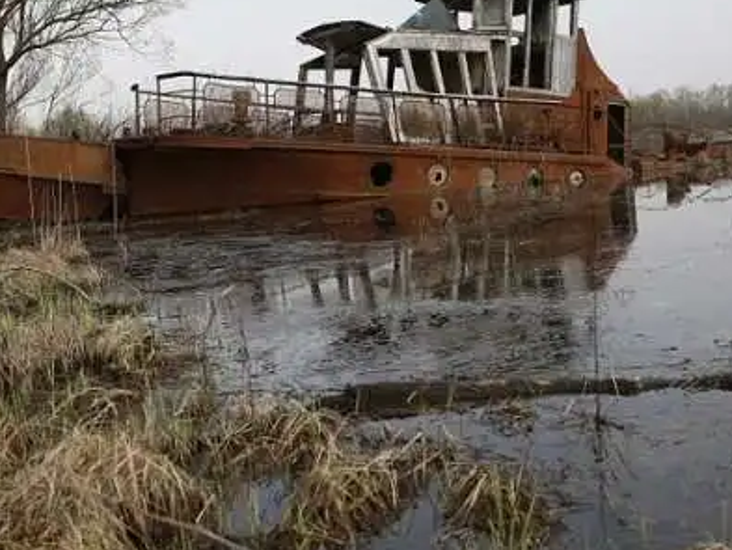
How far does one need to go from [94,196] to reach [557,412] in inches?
475

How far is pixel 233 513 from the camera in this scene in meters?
3.33

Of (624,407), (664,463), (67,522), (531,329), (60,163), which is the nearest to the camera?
(67,522)

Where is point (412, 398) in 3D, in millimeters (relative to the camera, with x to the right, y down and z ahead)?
(243, 632, 4534)

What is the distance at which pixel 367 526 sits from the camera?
3191mm

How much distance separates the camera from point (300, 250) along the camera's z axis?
10632mm

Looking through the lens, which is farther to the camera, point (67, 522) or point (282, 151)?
point (282, 151)

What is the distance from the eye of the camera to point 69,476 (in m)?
3.05

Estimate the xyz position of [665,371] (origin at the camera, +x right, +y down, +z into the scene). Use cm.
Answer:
(169, 54, 487)

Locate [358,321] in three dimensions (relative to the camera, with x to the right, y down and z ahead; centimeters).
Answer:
(-5, 36, 681)

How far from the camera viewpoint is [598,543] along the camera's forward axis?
2915 millimetres

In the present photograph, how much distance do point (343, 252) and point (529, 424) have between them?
6.41 meters

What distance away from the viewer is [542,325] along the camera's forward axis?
6.37 metres

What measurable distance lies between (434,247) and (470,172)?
4864 mm

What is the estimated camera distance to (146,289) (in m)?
8.29

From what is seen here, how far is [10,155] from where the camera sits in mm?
13509

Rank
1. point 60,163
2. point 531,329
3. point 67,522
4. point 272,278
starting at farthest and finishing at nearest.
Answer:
point 60,163, point 272,278, point 531,329, point 67,522

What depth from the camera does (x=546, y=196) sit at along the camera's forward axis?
15908 mm

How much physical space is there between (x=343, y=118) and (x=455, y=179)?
7.07 feet

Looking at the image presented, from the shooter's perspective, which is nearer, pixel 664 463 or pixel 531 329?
pixel 664 463

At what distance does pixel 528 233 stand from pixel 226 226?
458 cm

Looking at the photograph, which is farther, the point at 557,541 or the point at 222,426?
the point at 222,426

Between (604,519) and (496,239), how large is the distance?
8314mm
